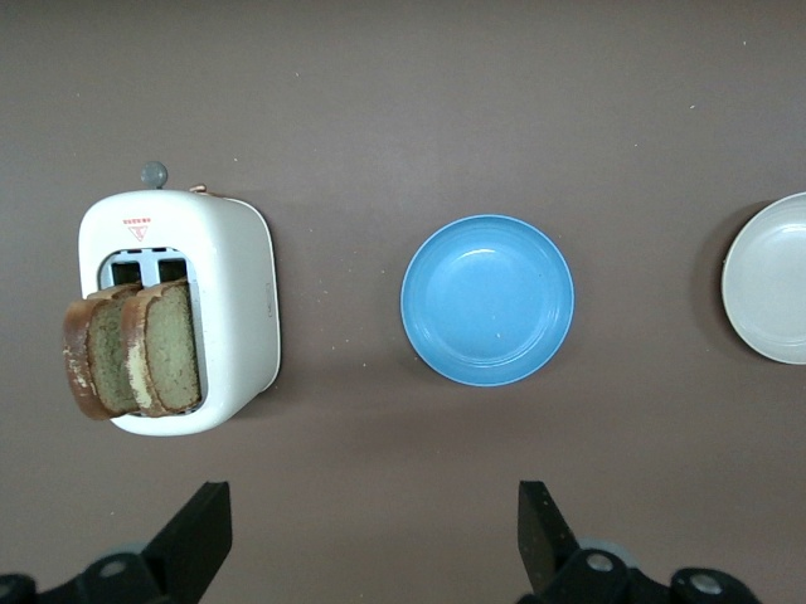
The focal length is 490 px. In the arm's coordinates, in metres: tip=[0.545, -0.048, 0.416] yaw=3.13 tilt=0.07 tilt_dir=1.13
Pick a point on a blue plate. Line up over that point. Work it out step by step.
Blue plate: pixel (488, 286)
Going straight down, the gripper lands at: (408, 308)
Error right in the picture: about 0.093 m
Error up in the picture: about 0.024 m
Picture right, in the arm's axes = (cos(yaw), sin(yaw)) = (cos(3.13), sin(3.13)) = (-1.000, 0.012)
Picture up, in the arm's axes = (-sin(yaw), cos(yaw)) = (-0.012, -1.000)
Move = error right * picture right + error up * picture up = 0.093 * (-1.000, 0.012) + 0.024 * (-0.012, -1.000) = (-0.093, -0.023) m
Target = tip + move = (0.545, -0.048) + (-0.093, -0.023) = (0.452, -0.071) m
Length of the move = sqrt((-0.093)^2 + (-0.023)^2) = 0.096 m
Already lined up (within 0.02 m)? 0.096 >= 0.02, so no
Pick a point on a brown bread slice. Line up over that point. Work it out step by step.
Brown bread slice: pixel (93, 351)
Going straight down, the gripper lands at: (408, 308)
Error right in the picture: about -0.231 m
Error up in the picture: about 0.003 m
Picture right, in the arm's axes = (cos(yaw), sin(yaw)) = (cos(3.13), sin(3.13)) = (-1.000, 0.012)
Picture up, in the arm's axes = (-sin(yaw), cos(yaw)) = (-0.012, -1.000)
Move = error right * picture right + error up * picture up = -0.231 * (-1.000, 0.012) + 0.003 * (-0.012, -1.000) = (0.231, -0.006) m
Target = tip + move = (0.545, -0.048) + (0.231, -0.006) = (0.776, -0.054) m
Length of the move = sqrt(0.231^2 + (-0.006)^2) = 0.231 m
Already lined up (within 0.02 m)? 0.231 >= 0.02, so no
